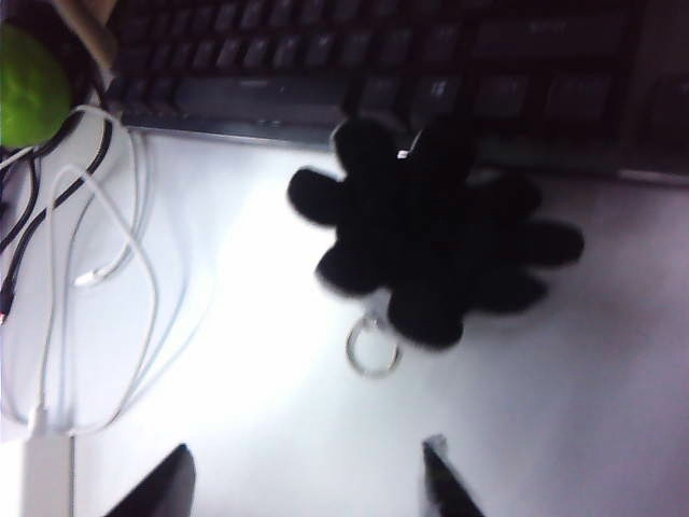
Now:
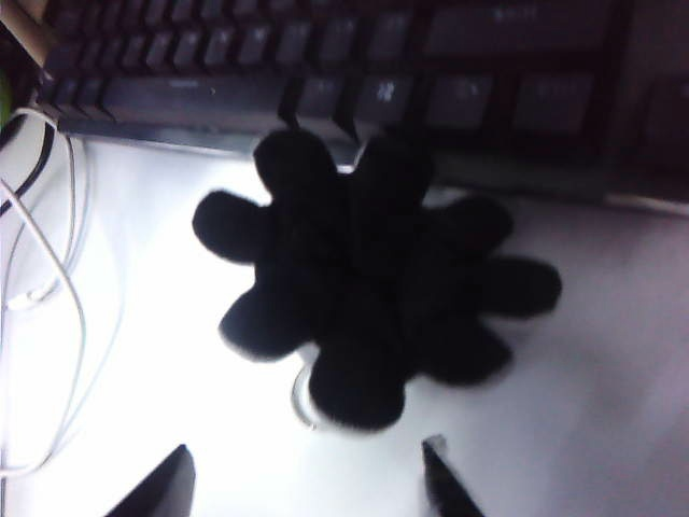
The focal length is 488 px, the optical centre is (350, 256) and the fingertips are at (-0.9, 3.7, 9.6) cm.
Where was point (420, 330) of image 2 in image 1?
[472, 276]
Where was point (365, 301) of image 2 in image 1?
[426, 255]
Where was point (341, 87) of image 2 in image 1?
[399, 85]
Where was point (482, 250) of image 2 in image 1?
[520, 216]
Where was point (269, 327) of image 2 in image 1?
[355, 272]
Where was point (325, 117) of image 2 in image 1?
[385, 110]
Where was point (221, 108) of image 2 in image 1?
[287, 104]
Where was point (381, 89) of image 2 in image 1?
[434, 87]
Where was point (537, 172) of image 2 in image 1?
[565, 152]
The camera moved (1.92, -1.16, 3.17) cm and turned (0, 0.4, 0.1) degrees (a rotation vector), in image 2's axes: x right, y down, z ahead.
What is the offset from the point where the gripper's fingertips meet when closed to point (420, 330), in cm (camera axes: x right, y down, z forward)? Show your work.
Same point in image 1: (472, 276)
Lens distortion: small
Without the rotation = (472, 276) rotated by (0, -0.4, -0.1) degrees = (468, 276)
Disparity in y = 276 − 330 = -54 px
Pixels from centre = 276 − 256 = 20 px
Depth = (focal length × move down − pixels from centre × move ahead) ÷ disparity = (488 × (-1.16) − 20 × 3.17) ÷ (-54) = (-566.08 − 63.4) ÷ (-54) = -629.48 ÷ (-54) = 11.7 cm
Right of the camera = (x − centre x) × depth ÷ focal length = (420 − 350) × 11.7 ÷ 488 = 1.7 cm
Down from the camera = (y − centre y) × depth ÷ focal length = (330 − 256) × 11.7 ÷ 488 = 1.8 cm
Offset = (right, down, depth) − fingertips = (1.7, 1.8, 11.7) − (-0.9, 3.7, 9.6) = (2.6, -1.9, 2.1) cm
Between the fingers? no
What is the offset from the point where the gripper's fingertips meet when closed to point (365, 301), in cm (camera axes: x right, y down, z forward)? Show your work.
Same point in image 1: (426, 255)
Lens distortion: small
Without the rotation = (426, 255) rotated by (0, -0.4, -0.1) degrees = (423, 255)
Disparity in x = 423 − 365 = 58 px
Pixels from centre = 423 − 350 = 73 px
Depth = (focal length × move right − pixels from centre × move ahead) ÷ disparity = (488 × 1.92 − 73 × 3.17) ÷ 58 = (936.96 − 231.41) ÷ 58 = 705.55 ÷ 58 = 12.2 cm
Right of the camera = (x − centre x) × depth ÷ focal length = (365 − 350) × 12.2 ÷ 488 = 0.4 cm
Down from the camera = (y − centre y) × depth ÷ focal length = (301 − 256) × 12.2 ÷ 488 = 1.1 cm
Offset = (right, down, depth) − fingertips = (0.4, 1.1, 12.2) − (-0.9, 3.7, 9.6) = (1.3, -2.6, 2.6) cm
Between the fingers? no
